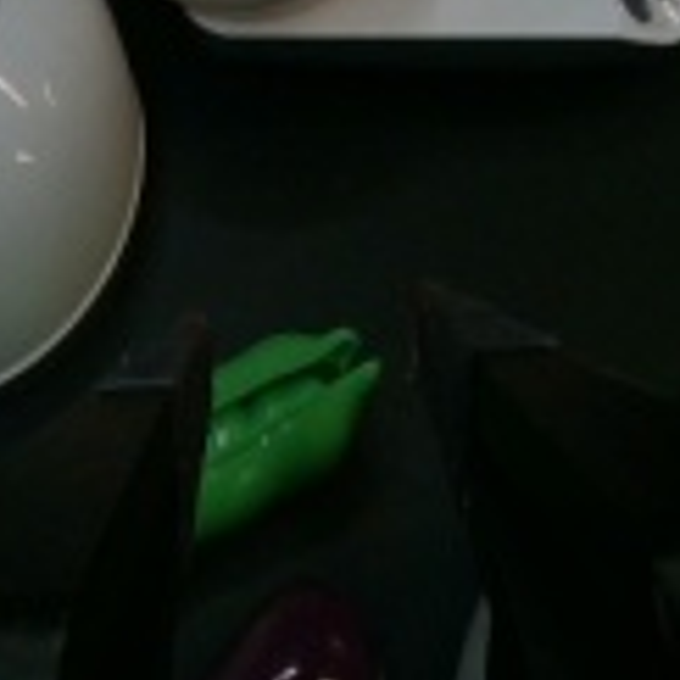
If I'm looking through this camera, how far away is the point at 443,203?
About 291 millimeters
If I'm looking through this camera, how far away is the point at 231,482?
About 227 millimeters
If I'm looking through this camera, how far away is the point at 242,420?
About 229 millimeters
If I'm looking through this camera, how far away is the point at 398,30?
About 271 millimeters
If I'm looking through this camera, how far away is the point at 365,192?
About 287 millimeters
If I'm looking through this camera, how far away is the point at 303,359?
About 233 millimeters
